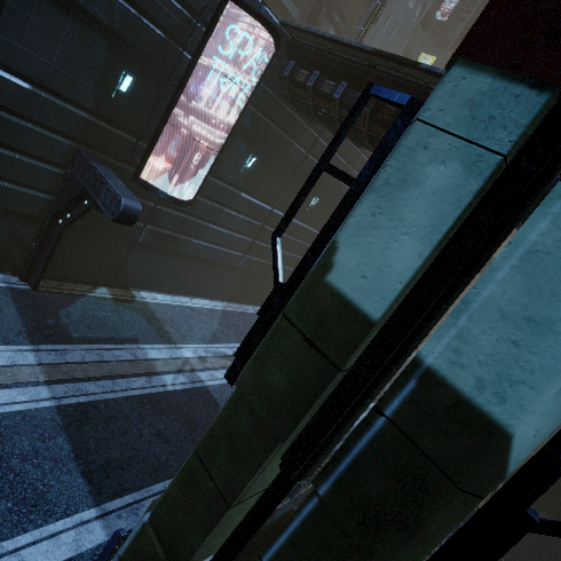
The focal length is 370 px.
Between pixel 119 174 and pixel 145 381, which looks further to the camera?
pixel 119 174

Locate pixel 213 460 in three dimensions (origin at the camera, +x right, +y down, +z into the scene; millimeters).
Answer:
(-685, 1849, 3739)

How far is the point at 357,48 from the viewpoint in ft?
37.9

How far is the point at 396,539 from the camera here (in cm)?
261

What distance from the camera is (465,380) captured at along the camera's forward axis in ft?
8.22

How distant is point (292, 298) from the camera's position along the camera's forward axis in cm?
352

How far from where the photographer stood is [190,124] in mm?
13423

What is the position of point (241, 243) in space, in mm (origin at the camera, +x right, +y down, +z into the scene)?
(-1998, -1864, 18590)

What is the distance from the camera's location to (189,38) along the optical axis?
37.7 ft

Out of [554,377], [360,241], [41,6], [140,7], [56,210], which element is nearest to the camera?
[554,377]

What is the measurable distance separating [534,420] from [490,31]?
2.75 meters

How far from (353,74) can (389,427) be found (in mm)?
12086

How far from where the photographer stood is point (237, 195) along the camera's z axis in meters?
16.6

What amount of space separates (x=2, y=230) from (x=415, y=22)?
39511 millimetres

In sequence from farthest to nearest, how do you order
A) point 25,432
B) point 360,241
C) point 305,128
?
point 305,128
point 25,432
point 360,241

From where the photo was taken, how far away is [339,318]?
10.2 feet

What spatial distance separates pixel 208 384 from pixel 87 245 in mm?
6810

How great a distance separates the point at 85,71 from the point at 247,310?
46.0 feet

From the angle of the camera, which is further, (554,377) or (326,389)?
(326,389)

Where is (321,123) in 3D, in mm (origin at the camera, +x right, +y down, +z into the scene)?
(1593, -6143, 14372)

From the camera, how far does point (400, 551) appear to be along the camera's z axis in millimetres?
2592

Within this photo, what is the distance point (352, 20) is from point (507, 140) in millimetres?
39631

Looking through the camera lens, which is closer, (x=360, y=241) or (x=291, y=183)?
(x=360, y=241)
